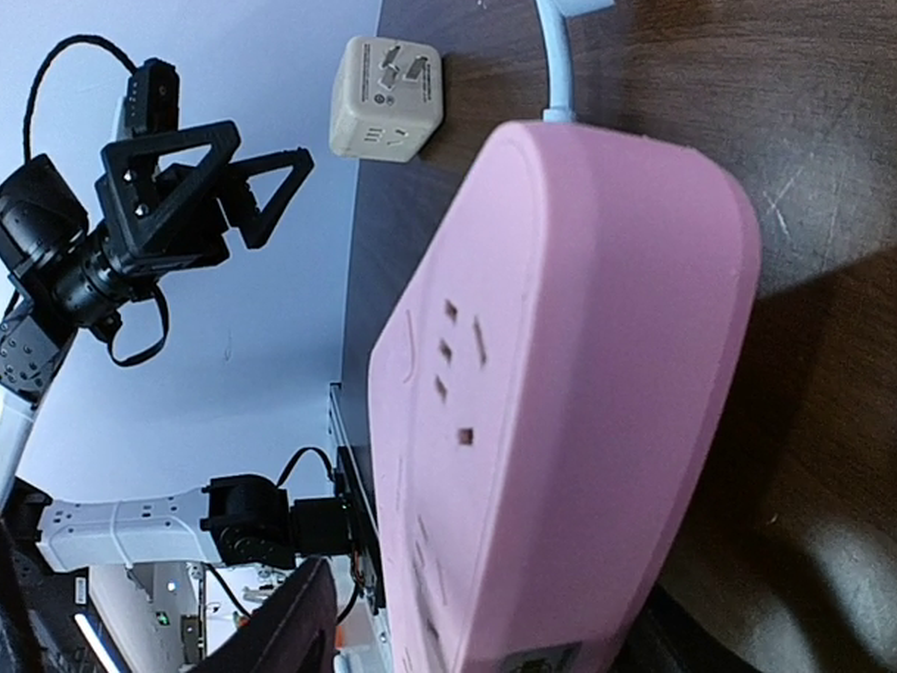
> In order to align with the adapter @ (386, 112), should the arm translate left or right?
left
> Move the end effector until it points at the pink block — how far in each direction, sideways and vertical? (in centimeters) Digits only. Use signs: + is right and down.
[+1, -6]
> Along the tool's pointing axis, how far past the tip is the adapter @ (386, 112)? (in centimeters) Digits only.
21
